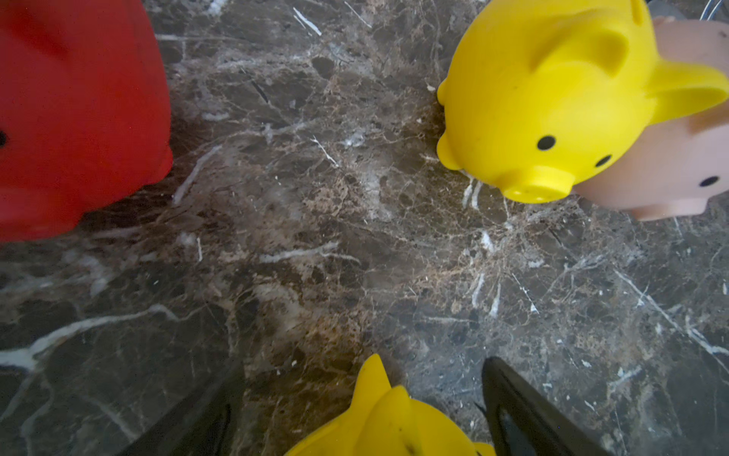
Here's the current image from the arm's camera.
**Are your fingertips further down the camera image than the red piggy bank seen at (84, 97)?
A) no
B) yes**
B

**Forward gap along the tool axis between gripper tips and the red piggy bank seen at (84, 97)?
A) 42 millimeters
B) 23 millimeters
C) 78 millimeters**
B

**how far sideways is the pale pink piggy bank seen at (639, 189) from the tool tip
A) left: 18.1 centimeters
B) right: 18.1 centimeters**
B

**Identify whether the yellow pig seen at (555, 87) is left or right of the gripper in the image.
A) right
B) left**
A

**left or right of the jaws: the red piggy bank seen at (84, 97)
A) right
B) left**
B

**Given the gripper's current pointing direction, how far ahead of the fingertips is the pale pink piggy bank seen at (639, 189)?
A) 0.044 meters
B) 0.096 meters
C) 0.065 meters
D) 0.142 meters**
B

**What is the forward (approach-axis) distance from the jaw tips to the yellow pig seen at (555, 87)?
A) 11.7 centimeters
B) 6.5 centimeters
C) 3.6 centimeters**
B

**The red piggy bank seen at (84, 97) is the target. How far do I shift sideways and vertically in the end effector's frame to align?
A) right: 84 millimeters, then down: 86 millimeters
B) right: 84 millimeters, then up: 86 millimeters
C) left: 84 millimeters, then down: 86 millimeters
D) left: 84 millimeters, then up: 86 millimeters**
D

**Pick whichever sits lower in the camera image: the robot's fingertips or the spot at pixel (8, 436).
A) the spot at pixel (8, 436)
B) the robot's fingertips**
A

